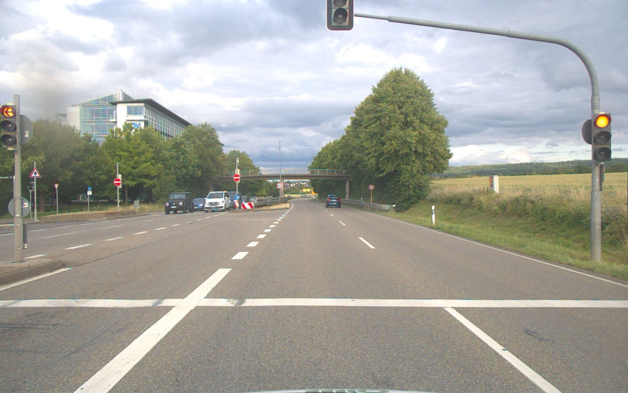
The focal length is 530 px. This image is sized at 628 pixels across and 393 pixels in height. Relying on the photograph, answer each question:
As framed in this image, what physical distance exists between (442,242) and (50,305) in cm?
1264

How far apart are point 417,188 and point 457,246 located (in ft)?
111

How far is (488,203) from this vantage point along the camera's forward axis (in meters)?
31.6

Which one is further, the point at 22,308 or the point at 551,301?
the point at 551,301

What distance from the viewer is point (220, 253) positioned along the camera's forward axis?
13.7 metres

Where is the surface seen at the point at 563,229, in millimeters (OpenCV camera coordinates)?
(9556, 1343, 20642)

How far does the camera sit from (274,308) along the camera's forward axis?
7297mm

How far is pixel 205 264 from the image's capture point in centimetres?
1150

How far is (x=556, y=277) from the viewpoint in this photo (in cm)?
1002

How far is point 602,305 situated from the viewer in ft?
24.7

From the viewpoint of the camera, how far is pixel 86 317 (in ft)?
21.8

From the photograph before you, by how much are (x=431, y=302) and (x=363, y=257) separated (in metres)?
5.34

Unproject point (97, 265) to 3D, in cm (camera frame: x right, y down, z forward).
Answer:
(-478, 148, 1139)

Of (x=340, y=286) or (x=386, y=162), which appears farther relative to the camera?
(x=386, y=162)

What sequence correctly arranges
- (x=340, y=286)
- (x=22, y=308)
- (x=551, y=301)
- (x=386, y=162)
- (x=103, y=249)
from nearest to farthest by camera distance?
(x=22, y=308), (x=551, y=301), (x=340, y=286), (x=103, y=249), (x=386, y=162)

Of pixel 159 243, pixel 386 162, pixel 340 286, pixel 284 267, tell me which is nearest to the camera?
pixel 340 286

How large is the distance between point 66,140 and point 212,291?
187 feet

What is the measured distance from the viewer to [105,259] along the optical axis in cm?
1249

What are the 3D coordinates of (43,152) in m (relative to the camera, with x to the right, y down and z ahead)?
(-29.97, -4.22, 57.50)

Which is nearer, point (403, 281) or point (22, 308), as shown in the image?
point (22, 308)

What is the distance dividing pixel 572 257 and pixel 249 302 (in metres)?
8.79

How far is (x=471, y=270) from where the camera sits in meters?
10.9

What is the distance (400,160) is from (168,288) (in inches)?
1681
